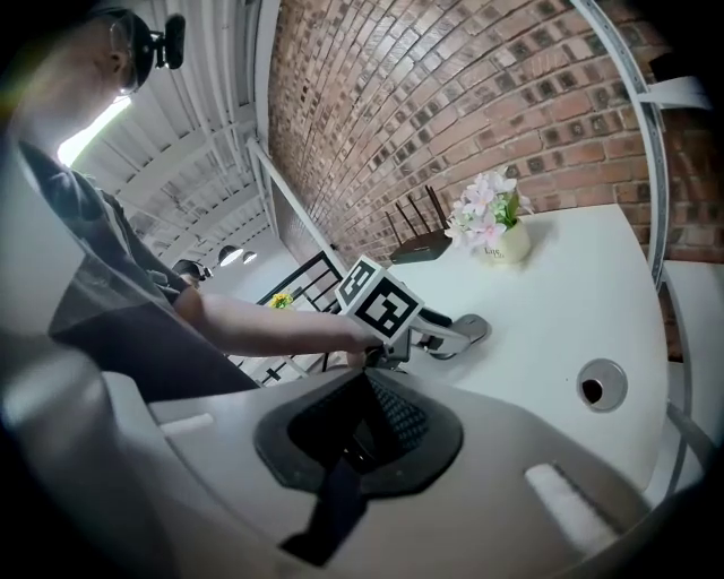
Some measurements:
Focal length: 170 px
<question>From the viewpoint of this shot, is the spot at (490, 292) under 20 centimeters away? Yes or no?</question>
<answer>no</answer>
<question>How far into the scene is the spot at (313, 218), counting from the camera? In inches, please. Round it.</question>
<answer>About 79 inches from the camera.</answer>
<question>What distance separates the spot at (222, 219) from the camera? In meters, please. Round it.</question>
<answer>Roughly 2.73 meters.</answer>
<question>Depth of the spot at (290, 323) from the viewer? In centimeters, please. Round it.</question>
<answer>I'd say 22 centimeters.</answer>
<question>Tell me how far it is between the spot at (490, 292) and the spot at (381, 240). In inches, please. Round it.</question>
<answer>Best guess: 39 inches.</answer>
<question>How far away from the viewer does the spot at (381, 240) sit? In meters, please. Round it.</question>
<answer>It's roughly 1.22 meters from the lens.</answer>
